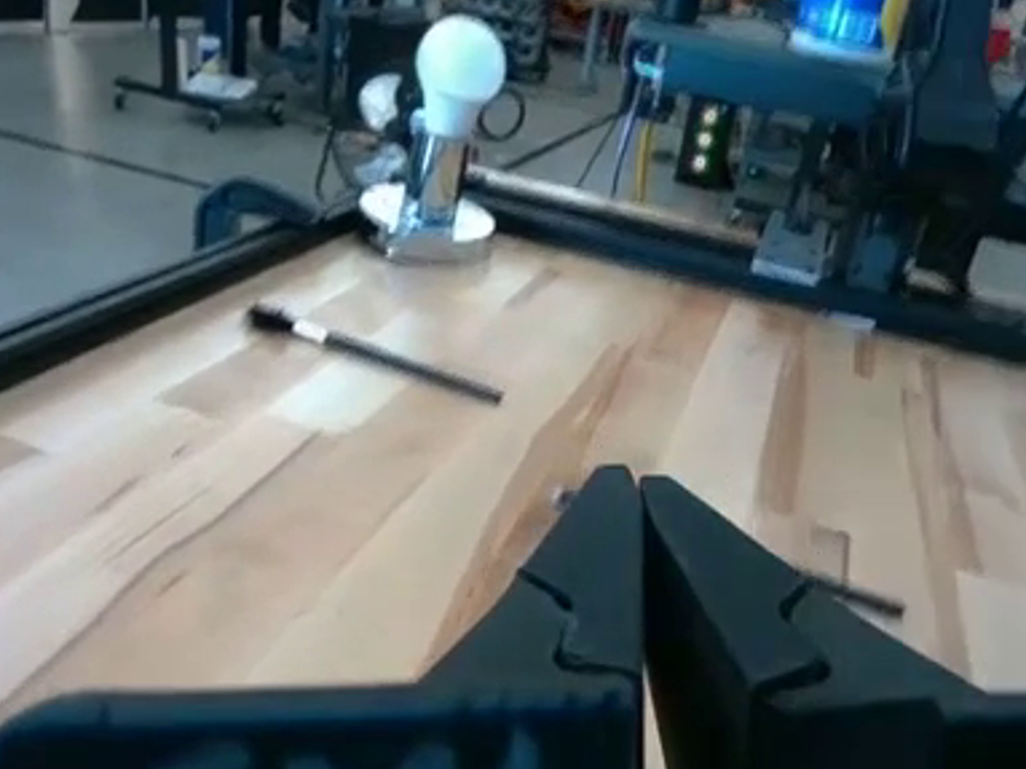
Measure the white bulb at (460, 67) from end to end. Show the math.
True size ~ 7.6 cm
Endpoints: (460, 17), (460, 137)
Apparent size = 137 - 17 = 120 px
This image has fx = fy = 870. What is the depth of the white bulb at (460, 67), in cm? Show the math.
Distance = focal length * true size / apparent size = 870 * 7.6 / 120 = 55.1 cm
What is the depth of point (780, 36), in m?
0.961
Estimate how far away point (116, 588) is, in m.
0.281
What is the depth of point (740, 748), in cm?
6.5
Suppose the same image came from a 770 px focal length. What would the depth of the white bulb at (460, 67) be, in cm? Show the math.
Distance = focal length * true size / apparent size = 770 * 7.6 / 120 = 48.8 cm
